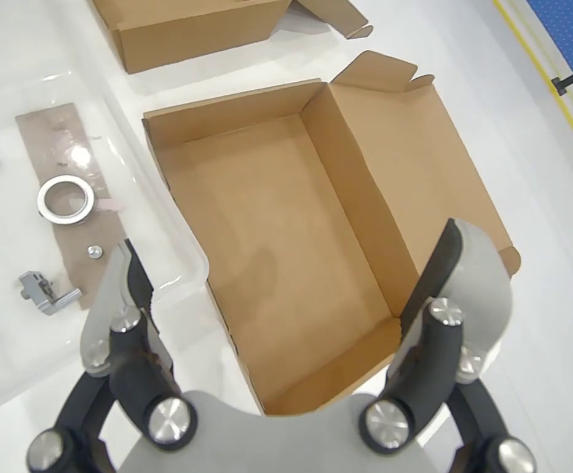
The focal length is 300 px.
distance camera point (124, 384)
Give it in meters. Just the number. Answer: 0.069
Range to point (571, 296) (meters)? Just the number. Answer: 1.742
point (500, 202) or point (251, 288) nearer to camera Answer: point (251, 288)
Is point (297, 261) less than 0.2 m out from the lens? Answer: Nope
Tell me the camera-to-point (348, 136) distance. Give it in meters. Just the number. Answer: 0.350
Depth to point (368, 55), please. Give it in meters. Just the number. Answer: 0.342
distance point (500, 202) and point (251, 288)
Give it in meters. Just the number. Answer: 1.855
